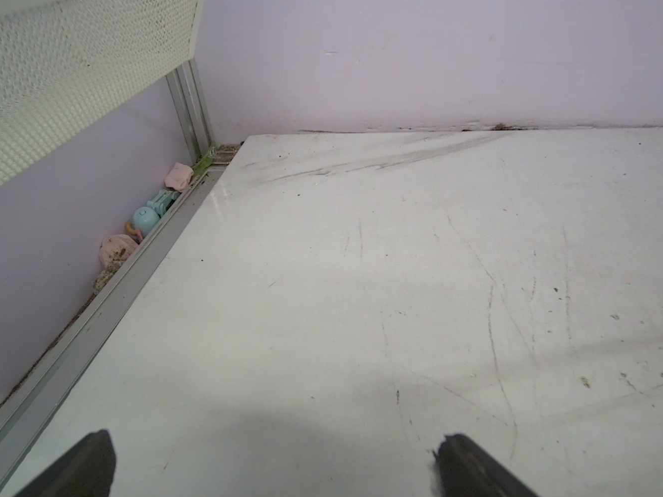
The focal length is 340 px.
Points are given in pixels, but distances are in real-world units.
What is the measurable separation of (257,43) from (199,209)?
0.643 feet

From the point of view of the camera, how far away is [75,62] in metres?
0.134

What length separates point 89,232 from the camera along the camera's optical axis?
0.989 feet

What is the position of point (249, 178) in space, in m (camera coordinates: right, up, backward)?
(-0.095, 0.074, -0.374)

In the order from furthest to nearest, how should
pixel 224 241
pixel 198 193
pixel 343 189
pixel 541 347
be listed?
pixel 198 193
pixel 343 189
pixel 224 241
pixel 541 347

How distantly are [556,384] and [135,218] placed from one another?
1.247 feet

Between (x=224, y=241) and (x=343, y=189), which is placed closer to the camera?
(x=224, y=241)

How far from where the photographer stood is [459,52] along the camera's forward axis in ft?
1.211

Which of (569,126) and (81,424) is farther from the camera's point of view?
(569,126)

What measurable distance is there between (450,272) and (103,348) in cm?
25.6

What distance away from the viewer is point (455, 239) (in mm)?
284

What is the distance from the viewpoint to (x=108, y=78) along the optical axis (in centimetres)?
16.1

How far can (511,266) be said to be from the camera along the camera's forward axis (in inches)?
10.26

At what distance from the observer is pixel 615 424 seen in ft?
0.600

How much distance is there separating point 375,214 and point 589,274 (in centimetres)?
15.2

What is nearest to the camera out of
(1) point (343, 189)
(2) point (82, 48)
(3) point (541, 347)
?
(2) point (82, 48)

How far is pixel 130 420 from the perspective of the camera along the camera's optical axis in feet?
0.601

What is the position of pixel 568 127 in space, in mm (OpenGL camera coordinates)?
(241, 117, -397)

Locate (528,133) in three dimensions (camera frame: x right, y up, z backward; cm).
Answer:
(20.2, 11.3, -39.5)

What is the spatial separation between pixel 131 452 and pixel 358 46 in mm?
397

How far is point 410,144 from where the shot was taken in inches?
15.66

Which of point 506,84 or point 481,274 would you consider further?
point 506,84
